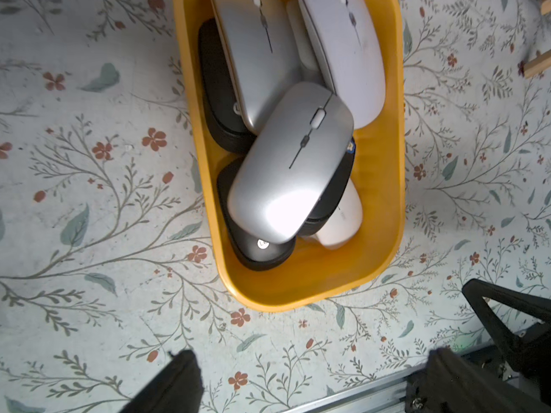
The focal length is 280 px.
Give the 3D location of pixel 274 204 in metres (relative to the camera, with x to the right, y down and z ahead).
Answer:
(0.000, -0.001, 0.183)

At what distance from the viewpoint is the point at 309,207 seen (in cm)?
18.4

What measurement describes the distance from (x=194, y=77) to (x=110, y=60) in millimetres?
80

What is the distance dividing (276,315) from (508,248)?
0.363 m

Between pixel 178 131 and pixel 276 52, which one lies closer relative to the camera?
pixel 276 52

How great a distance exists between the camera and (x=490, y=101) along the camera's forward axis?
0.330 metres

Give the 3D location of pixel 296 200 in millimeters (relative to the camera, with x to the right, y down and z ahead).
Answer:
(14, -4, 182)

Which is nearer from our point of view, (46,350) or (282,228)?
(282,228)

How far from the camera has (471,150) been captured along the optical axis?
1.096 feet

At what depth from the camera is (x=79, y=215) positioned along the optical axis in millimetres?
231

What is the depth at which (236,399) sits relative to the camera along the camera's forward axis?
295 mm

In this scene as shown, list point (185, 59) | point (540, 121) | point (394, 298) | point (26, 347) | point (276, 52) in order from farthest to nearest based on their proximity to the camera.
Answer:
point (540, 121) → point (394, 298) → point (26, 347) → point (276, 52) → point (185, 59)

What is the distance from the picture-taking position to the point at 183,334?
0.269m

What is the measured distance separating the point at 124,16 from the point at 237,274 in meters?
0.193

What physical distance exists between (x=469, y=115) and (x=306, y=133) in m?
0.270

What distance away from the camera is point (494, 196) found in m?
0.362

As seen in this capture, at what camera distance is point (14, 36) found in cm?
20.2

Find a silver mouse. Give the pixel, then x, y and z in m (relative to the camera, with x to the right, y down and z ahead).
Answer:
[291,162], at (0.011, -0.026, 0.179)
